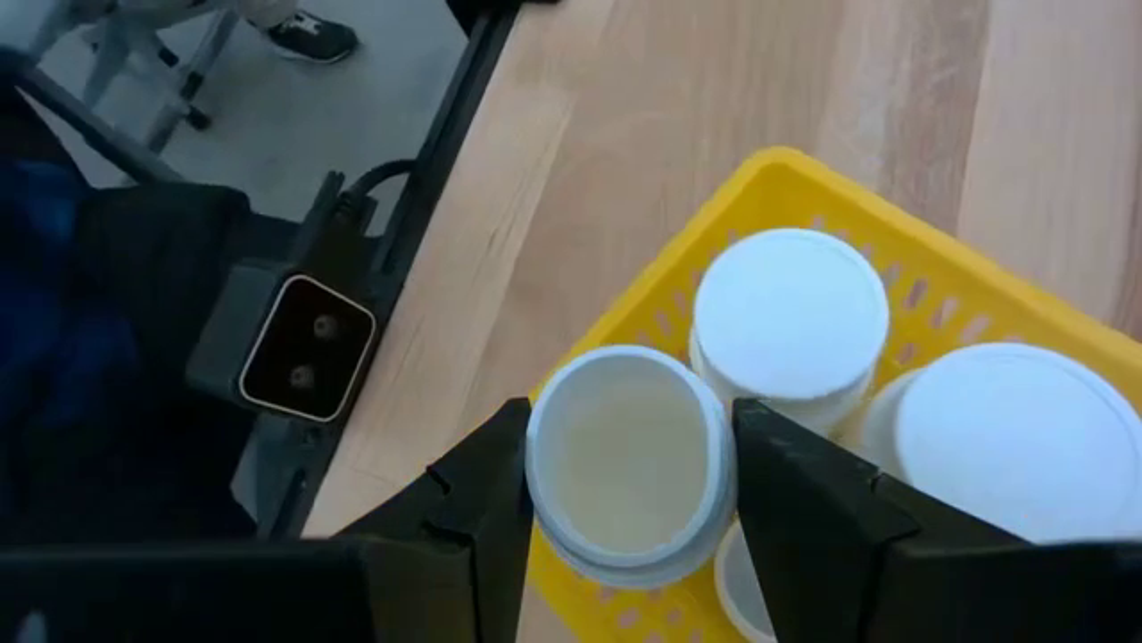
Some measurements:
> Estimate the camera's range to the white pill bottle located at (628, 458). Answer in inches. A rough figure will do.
4
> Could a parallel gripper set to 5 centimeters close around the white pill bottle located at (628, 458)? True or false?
True.
